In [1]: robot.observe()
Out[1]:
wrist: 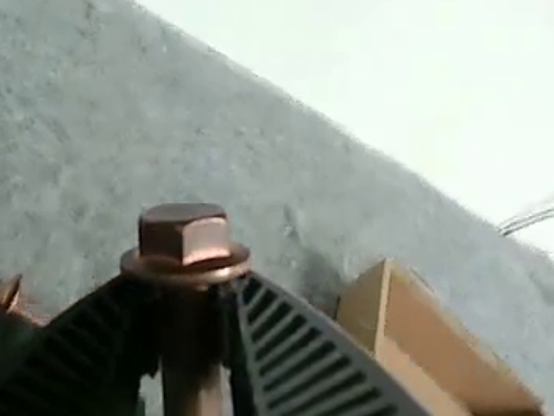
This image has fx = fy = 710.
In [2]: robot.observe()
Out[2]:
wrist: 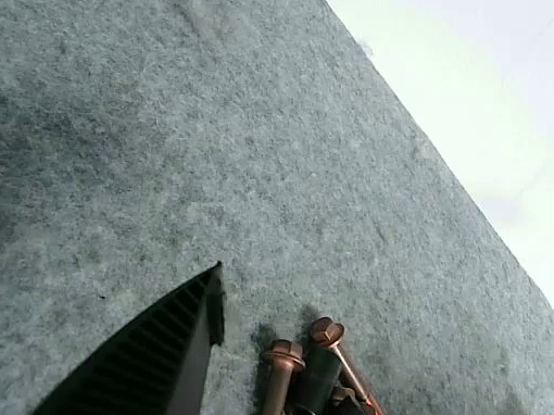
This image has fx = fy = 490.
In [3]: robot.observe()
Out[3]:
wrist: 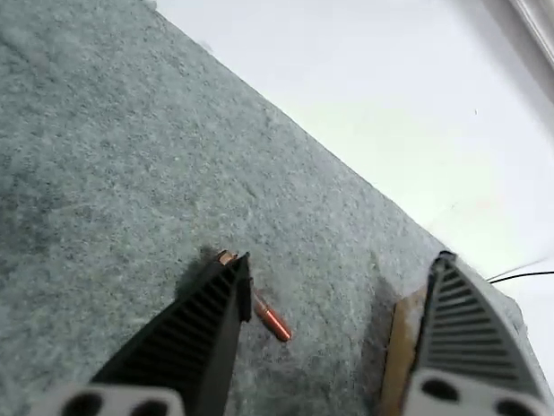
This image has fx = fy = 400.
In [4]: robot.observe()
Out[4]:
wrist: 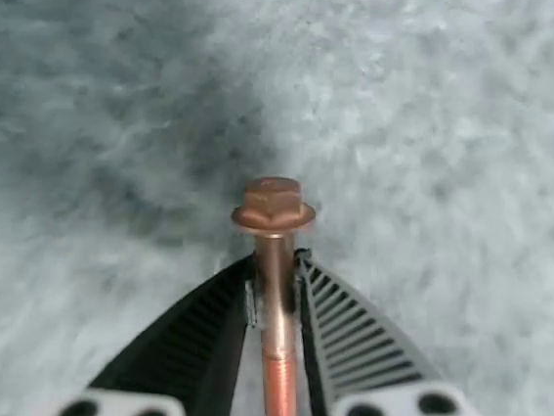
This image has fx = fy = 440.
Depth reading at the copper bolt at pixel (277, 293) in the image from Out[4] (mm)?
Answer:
Roughly 120 millimetres
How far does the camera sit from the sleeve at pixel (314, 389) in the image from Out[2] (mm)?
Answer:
Roughly 225 millimetres
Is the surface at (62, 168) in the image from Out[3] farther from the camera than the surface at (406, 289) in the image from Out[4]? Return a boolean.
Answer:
True
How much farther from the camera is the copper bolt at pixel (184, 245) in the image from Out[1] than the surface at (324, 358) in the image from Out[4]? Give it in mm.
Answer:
32 millimetres
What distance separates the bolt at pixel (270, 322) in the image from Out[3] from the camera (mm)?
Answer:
Roughly 268 millimetres
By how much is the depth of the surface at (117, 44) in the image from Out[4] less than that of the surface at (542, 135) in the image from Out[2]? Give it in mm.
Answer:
339 millimetres
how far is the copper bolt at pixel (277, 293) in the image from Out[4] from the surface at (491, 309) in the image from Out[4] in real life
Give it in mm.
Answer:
Roughly 88 millimetres
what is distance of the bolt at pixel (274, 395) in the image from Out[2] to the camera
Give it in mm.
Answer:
Roughly 211 millimetres
